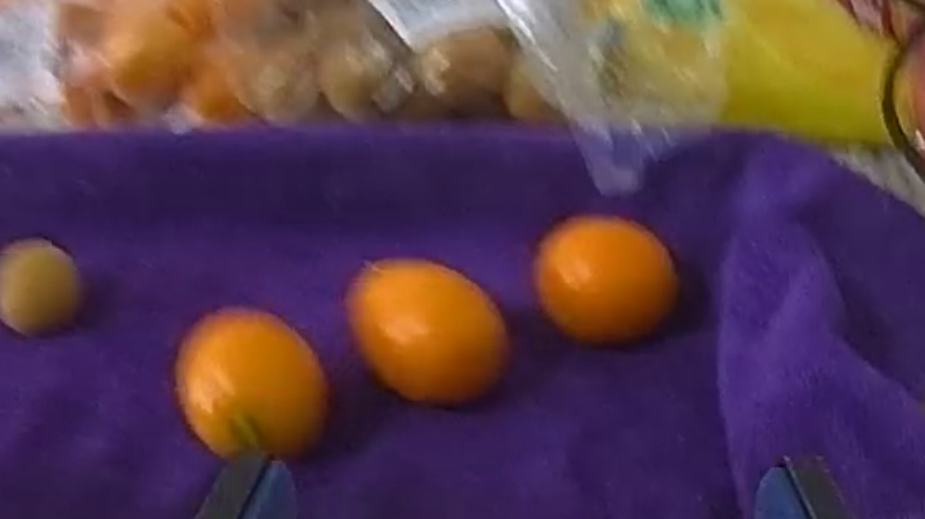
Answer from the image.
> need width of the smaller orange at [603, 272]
4 cm.
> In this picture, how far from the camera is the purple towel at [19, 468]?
23 cm.
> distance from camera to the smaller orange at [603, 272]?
25 cm.
